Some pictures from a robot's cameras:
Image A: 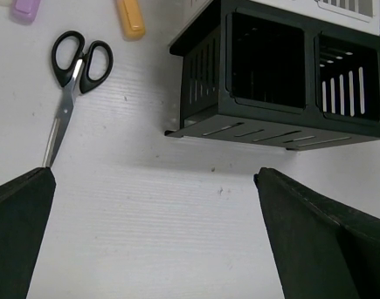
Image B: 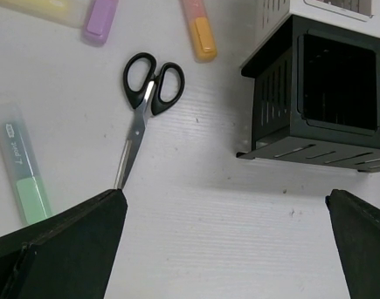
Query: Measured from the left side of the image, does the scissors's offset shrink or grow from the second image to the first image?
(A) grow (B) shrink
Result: (B) shrink
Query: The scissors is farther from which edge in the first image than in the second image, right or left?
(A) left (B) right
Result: (B) right
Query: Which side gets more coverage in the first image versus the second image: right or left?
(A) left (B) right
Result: (B) right
